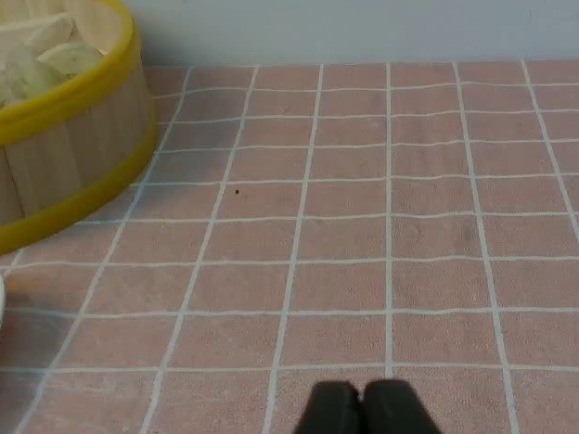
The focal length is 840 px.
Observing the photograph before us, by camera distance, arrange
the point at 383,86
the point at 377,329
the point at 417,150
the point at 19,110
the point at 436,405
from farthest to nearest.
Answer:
the point at 383,86 > the point at 417,150 > the point at 19,110 > the point at 377,329 > the point at 436,405

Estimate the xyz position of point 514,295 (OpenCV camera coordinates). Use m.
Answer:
(0.103, 0.036, 0.380)

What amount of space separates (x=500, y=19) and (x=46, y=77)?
30.9 centimetres

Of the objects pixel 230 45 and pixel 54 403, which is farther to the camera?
pixel 230 45

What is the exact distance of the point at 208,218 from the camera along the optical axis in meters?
0.459

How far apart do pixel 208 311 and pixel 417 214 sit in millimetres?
127

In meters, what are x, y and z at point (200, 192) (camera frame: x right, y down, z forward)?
(-0.050, -0.014, 0.483)

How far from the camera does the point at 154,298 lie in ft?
1.322

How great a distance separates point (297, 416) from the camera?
0.330 m

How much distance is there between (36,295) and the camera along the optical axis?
413mm

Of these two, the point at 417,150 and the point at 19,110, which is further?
the point at 417,150

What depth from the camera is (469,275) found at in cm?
39.5

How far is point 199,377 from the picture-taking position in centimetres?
35.4

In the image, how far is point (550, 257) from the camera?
40.2 cm

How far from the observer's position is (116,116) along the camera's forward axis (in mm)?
481

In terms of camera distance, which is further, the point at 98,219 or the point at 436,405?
the point at 98,219

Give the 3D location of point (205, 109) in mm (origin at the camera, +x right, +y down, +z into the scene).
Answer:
(-57, -73, 576)

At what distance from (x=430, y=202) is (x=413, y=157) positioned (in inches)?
2.05

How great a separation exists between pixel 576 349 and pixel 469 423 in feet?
0.210

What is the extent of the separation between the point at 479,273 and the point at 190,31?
325mm

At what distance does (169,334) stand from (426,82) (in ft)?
0.965

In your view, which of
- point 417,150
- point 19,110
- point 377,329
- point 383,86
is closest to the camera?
point 377,329

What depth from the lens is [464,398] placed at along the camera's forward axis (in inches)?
12.92
